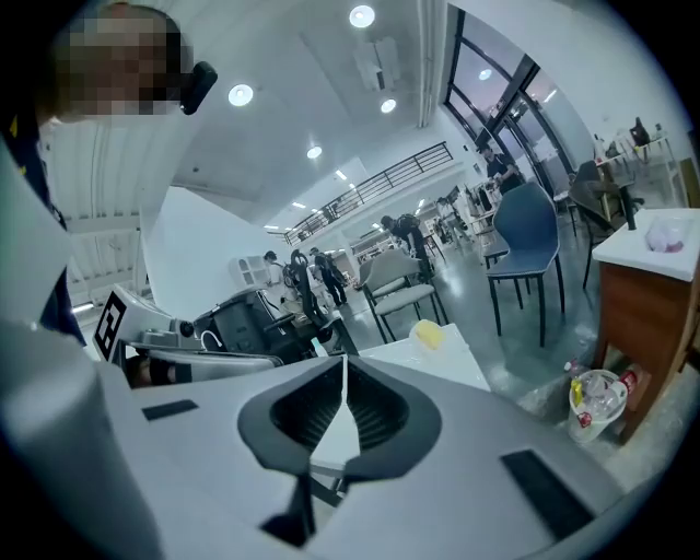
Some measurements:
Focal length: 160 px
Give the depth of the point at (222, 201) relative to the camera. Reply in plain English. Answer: 4.85 metres from the camera.
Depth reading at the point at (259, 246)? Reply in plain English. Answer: About 3.63 metres.
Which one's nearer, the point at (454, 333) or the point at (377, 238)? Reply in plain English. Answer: The closer one is the point at (454, 333).
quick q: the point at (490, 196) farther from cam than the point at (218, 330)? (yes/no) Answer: yes
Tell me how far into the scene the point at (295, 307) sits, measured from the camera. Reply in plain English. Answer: Looks like 1.91 metres.
